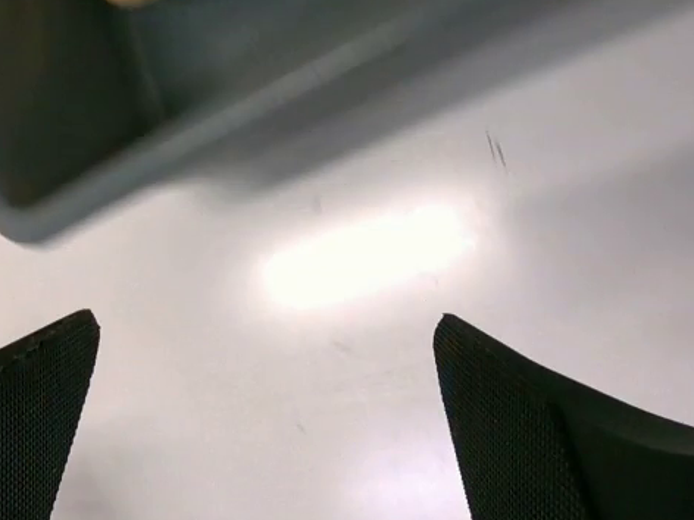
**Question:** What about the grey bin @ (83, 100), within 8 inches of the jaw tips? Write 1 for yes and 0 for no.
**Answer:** 0

